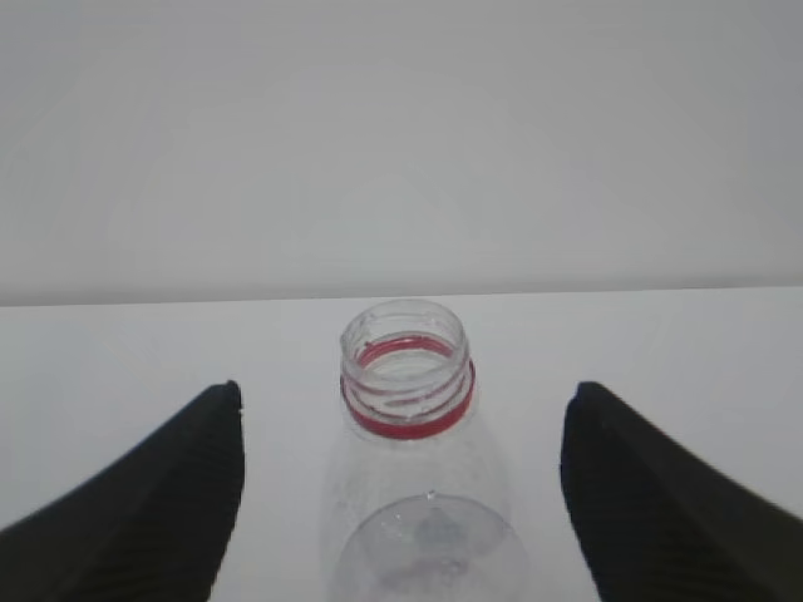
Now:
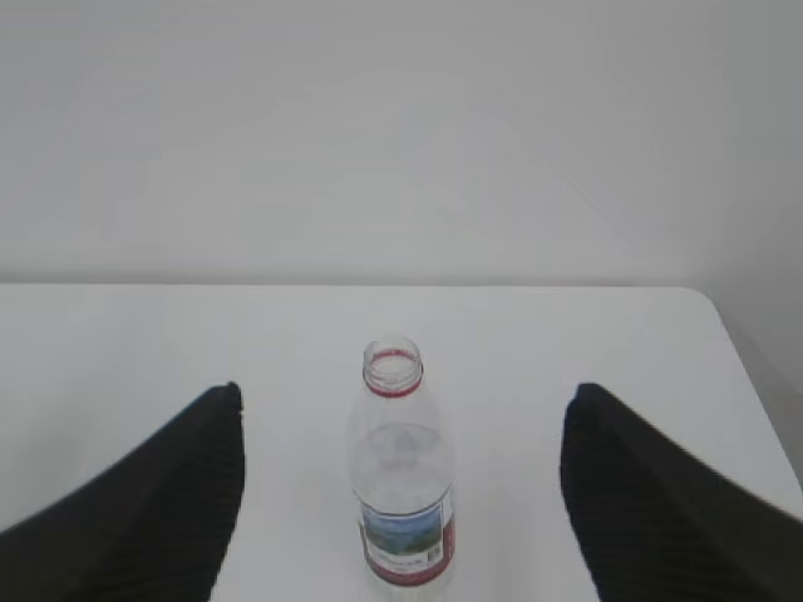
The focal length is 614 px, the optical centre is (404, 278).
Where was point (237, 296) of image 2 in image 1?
[207, 318]
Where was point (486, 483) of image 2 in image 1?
[573, 587]
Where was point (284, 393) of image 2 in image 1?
[258, 446]
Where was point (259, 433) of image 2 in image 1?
hidden
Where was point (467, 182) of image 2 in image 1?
[509, 146]
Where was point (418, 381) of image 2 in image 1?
[464, 399]
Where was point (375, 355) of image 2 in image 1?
[369, 347]
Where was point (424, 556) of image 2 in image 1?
out of view
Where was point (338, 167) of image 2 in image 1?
[333, 133]
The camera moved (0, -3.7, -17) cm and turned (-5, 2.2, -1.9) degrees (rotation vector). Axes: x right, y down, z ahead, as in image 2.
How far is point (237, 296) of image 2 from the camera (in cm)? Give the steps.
Same point in image 1: (207, 318)
Lens distortion: small
Corrected for the turn = (207, 318) rotated by (5, -2.2, 1.9) degrees = (181, 258)
Disparity in x = 181 - 237 = -56 px
Pixels from centre = 181 - 404 = -223 px
Depth = (focal length * move right - pixels from centre * move ahead) / disparity = (614 * 0 - (-223) * (-17)) / (-56) = (0 - 3791) / (-56) = -3791 / (-56) = 67.7 cm
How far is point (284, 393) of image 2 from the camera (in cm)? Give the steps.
Same point in image 1: (258, 446)
Lens distortion: small
Corrected for the turn = (258, 446) rotated by (5, -2.2, 1.9) degrees = (231, 386)
Disparity in x = 231 - 284 = -53 px
Pixels from centre = 231 - 404 = -173 px
Depth = (focal length * move right - pixels from centre * move ahead) / disparity = (614 * 0 - (-173) * (-17)) / (-53) = (0 - 2941) / (-53) = -2941 / (-53) = 55.5 cm
